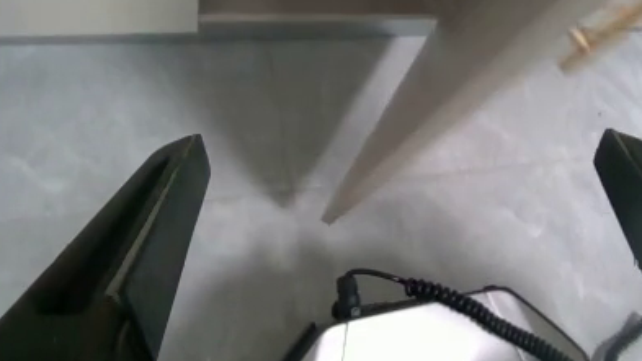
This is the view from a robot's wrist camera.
(1) Give me the depth of the spot at pixel (149, 77). [cm] Tell me briefly.
Solution: About 82.9 cm.
(2) What's the distance to the spot at pixel (236, 267) from the camera position in cm? Tell me briefly.
Solution: Maybe 81.3 cm.
(3) Depth estimate for the spot at pixel (401, 245), please. [cm] Tell me briefly.
Solution: Close to 87.4 cm.
